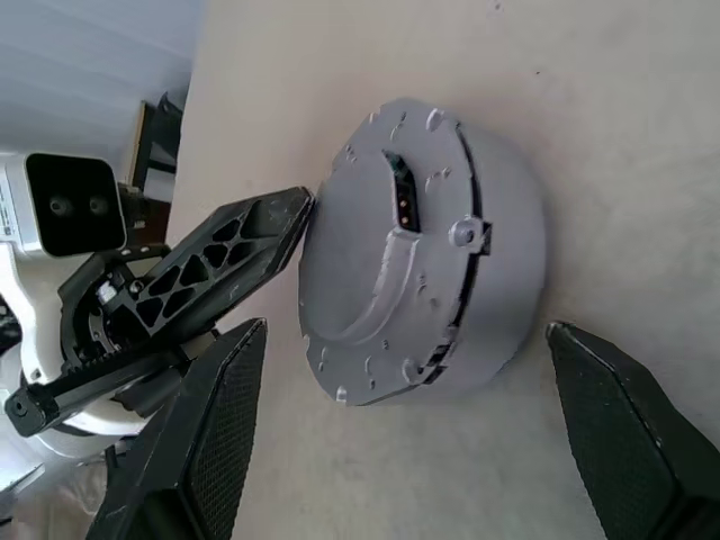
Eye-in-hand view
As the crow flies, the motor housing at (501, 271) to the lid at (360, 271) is thirty-four millimetres.
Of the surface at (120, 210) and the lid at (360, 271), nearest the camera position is the lid at (360, 271).
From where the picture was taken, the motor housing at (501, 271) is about ninety-five millimetres away.
